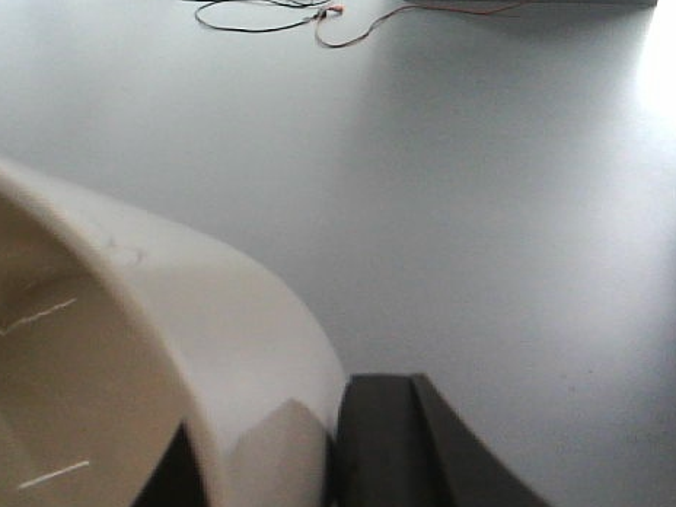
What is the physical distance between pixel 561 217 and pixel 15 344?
1.642 metres

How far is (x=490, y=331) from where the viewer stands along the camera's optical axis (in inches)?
57.37

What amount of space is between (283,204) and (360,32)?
0.933m

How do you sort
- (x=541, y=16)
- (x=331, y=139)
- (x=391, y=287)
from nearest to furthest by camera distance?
1. (x=391, y=287)
2. (x=331, y=139)
3. (x=541, y=16)

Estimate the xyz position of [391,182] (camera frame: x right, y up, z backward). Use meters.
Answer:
(0.134, 0.180, -1.823)

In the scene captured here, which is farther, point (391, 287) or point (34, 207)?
point (391, 287)

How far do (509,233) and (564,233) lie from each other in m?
0.122

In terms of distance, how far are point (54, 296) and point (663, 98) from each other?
216.5cm

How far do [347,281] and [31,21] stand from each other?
1.787m

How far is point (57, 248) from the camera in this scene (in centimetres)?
16.6

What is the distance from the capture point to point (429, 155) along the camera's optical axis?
189.9 centimetres

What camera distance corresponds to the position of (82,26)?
2.542m

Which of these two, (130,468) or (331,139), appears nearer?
(130,468)

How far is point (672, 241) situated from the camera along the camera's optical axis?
163.2cm

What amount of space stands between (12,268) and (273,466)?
0.342 feet

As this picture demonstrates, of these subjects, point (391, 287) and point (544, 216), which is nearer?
point (391, 287)

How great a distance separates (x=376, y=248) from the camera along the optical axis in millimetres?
1647

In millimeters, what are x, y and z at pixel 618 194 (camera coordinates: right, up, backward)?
(670, 143, -1755)

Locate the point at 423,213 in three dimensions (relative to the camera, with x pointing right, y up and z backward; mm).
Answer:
(204, 97, -1730)

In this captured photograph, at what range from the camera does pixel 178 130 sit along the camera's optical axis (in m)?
2.028

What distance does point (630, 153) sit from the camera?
1.873m

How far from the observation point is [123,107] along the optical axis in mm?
2130

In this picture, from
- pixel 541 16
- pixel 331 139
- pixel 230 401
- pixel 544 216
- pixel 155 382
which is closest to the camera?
pixel 230 401
